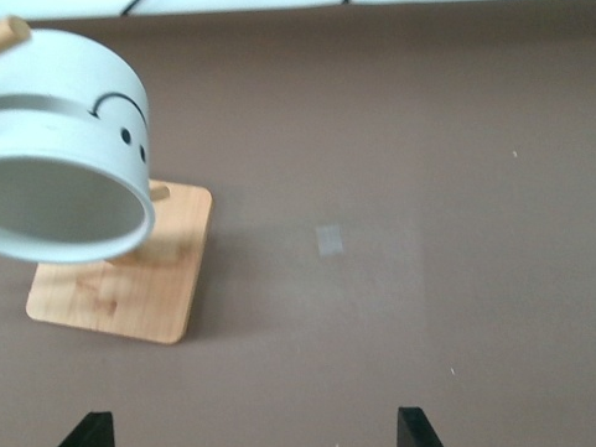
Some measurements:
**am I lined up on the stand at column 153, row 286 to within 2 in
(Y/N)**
N

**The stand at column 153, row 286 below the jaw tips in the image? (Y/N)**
N

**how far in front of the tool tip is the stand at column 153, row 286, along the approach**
around 0.308 m

